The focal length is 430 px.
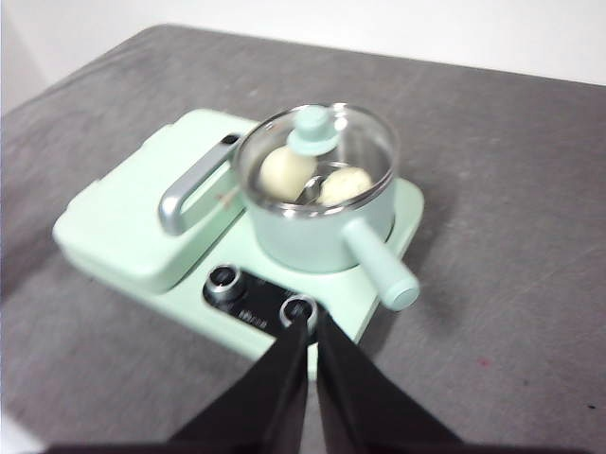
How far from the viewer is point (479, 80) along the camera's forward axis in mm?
721

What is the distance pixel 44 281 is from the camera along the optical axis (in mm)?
528

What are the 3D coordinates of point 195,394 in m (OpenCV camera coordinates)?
(-0.110, 0.162, 0.409)

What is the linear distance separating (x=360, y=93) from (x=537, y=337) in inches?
19.34

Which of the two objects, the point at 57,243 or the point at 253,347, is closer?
the point at 253,347

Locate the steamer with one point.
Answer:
(316,203)

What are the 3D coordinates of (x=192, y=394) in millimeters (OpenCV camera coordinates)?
(-113, 162, 410)

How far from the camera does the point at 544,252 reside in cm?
47.6

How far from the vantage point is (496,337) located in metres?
0.415

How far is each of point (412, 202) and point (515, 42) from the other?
419 mm

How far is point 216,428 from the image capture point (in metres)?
0.070

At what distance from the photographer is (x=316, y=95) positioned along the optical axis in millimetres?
754

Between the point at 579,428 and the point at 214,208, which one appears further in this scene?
the point at 214,208

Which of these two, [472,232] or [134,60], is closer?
[472,232]

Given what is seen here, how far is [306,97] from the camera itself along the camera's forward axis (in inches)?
29.57

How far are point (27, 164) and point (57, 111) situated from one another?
16.2 cm

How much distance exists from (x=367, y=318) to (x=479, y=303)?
0.131 m

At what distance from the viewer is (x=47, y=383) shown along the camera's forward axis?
43.4 centimetres
